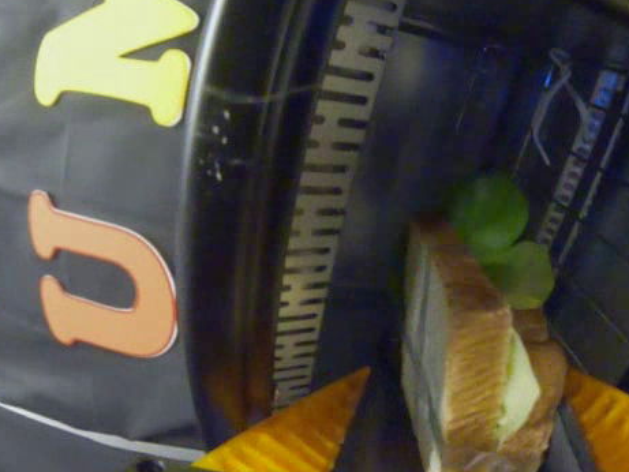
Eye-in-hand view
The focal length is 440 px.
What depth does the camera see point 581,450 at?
7.5 cm
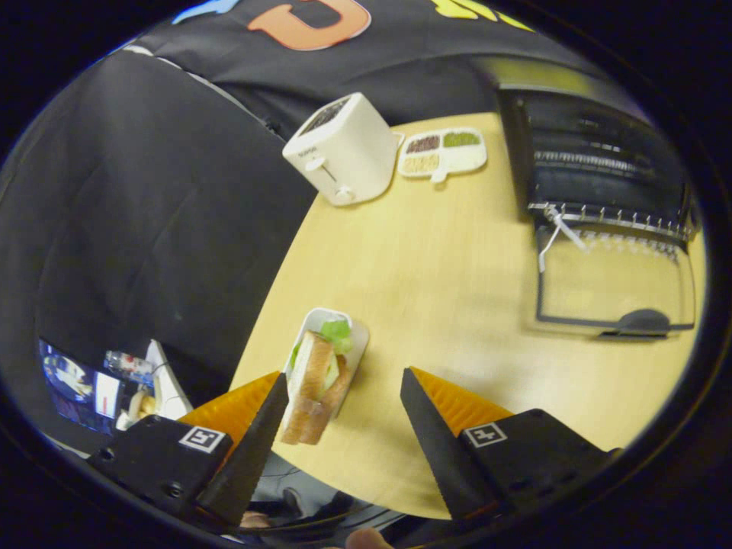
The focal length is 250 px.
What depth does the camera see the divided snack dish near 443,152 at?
38.7 cm
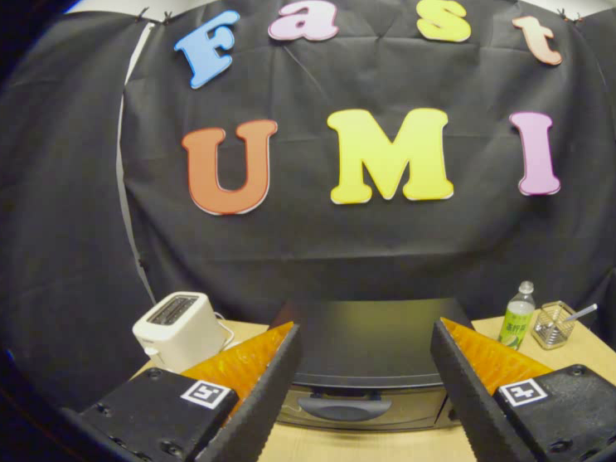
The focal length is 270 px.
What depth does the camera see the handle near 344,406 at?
24.7 cm
